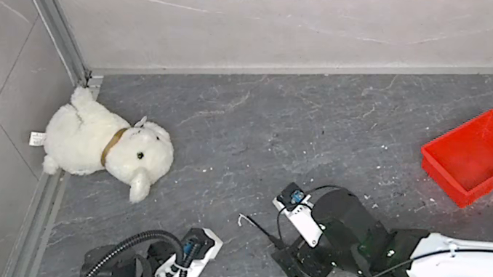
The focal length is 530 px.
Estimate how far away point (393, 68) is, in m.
1.277
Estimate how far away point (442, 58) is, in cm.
124.6
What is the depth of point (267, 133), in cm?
112.3
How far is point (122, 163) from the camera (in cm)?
99.2
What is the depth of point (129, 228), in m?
0.980
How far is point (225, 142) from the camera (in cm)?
111.1
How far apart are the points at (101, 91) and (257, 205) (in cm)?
48.1
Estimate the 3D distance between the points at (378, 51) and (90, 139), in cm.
64.5
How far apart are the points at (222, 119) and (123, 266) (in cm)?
57.1
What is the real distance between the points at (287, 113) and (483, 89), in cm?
45.3
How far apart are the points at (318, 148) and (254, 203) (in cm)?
18.1
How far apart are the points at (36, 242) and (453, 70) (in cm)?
96.1
